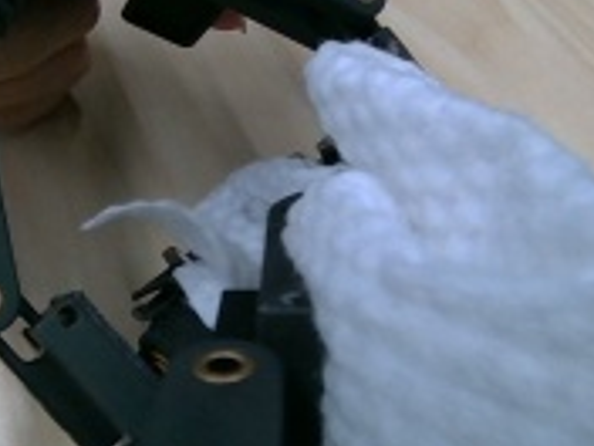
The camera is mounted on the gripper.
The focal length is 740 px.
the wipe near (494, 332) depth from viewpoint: 66 mm
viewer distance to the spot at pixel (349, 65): 95 mm
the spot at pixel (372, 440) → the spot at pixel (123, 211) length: 113 mm
